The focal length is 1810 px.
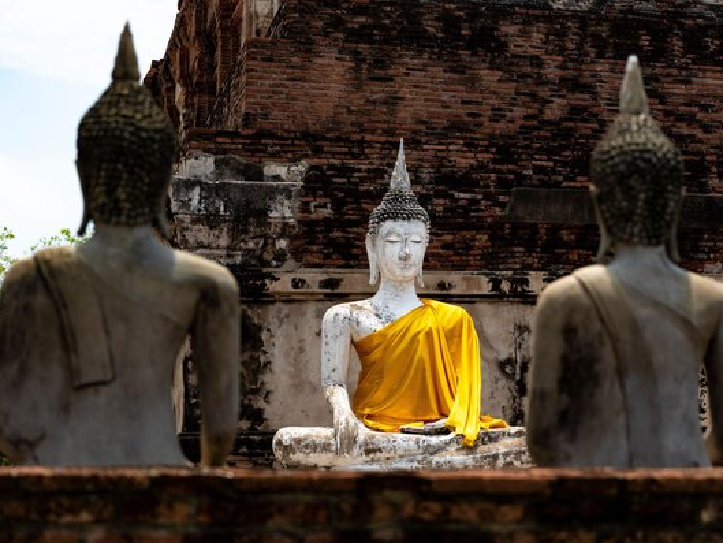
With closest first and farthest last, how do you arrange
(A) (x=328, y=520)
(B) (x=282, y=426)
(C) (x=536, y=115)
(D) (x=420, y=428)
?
(A) (x=328, y=520) → (D) (x=420, y=428) → (B) (x=282, y=426) → (C) (x=536, y=115)

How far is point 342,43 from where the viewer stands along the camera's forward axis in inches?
560

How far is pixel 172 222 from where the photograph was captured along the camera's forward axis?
12.4 m

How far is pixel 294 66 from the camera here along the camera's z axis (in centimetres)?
1384

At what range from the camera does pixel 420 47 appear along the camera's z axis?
567 inches

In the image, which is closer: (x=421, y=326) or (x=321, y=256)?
(x=421, y=326)

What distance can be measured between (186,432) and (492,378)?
7.05 feet

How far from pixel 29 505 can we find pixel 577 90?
419 inches

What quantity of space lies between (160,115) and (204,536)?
4.26 ft

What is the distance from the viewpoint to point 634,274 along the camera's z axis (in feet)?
15.9

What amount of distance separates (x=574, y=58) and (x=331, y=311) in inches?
217

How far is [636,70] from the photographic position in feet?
16.7

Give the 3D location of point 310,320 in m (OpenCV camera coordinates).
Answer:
(-0.34, 0.33, 12.11)

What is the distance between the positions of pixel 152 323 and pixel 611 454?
1.26m

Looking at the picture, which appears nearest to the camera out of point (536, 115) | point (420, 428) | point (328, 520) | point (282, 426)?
point (328, 520)

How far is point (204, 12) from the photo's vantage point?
21885mm

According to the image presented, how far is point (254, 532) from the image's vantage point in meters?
4.24

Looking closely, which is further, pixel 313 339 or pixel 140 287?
pixel 313 339

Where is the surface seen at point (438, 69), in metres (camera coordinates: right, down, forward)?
(0.60, -1.59, 14.21)

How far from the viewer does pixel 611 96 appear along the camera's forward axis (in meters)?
14.4

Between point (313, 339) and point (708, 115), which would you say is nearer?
point (313, 339)

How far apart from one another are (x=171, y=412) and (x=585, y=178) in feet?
28.7

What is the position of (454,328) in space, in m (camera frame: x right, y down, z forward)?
(0.51, 0.31, 9.91)
